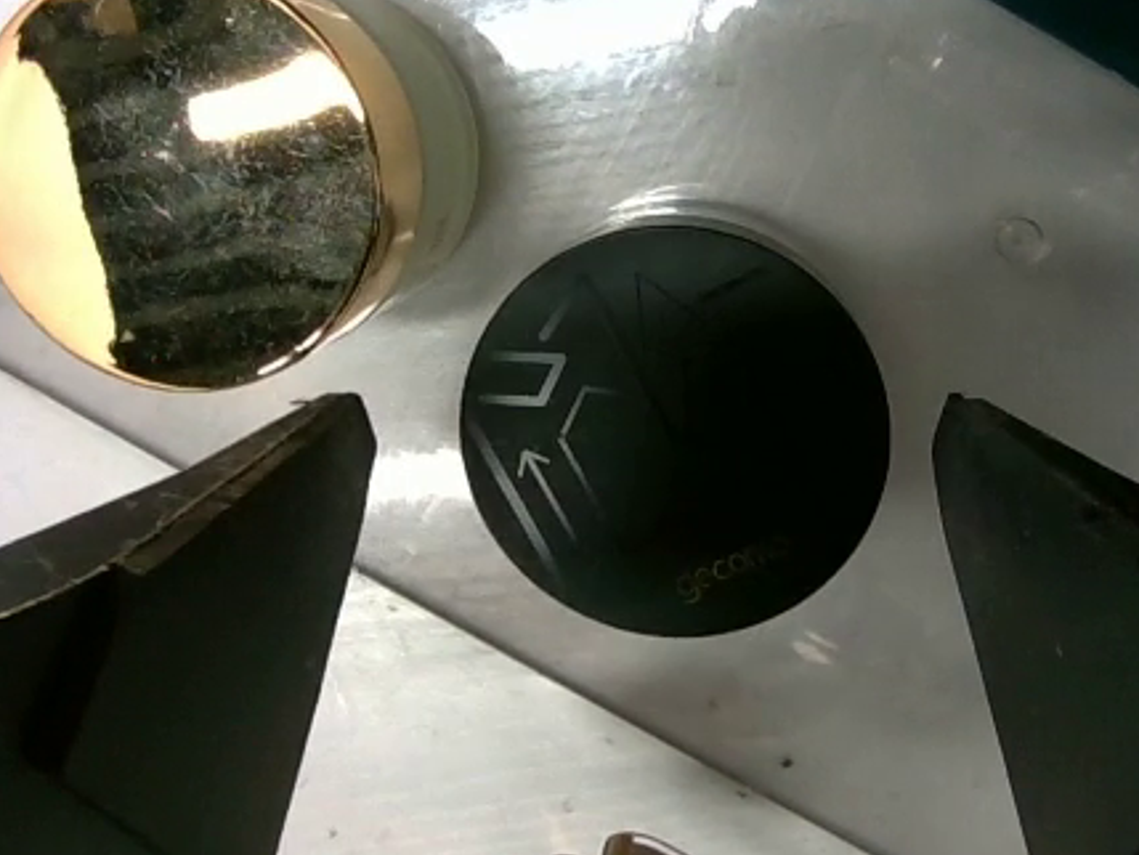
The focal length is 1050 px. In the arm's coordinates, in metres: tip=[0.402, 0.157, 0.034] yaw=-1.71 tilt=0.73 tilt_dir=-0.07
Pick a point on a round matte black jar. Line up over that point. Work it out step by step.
Round matte black jar: pixel (675, 423)
Spot straight below the gripper: (646, 420)
Error right in the image ~ 0.004 m
Error up in the image ~ 0.000 m
Image right, in the arm's axes = (cos(yaw), sin(yaw)) = (cos(-1.71), sin(-1.71)) = (-0.139, -0.990)
Image up, in the arm's axes = (-sin(yaw), cos(yaw)) = (0.990, -0.139)
Move = error right * image right + error up * image up = 0.004 * (-0.139, -0.990) + 0.000 * (0.990, -0.139) = (-0.001, -0.004) m
Target = tip + move = (0.402, 0.157) + (-0.001, -0.004) = (0.401, 0.153) m
Length of the move = sqrt((-0.001)**2 + (-0.004)**2) = 0.004 m
Already lined up (within 0.02 m)? 0.004 < 0.02, so yes
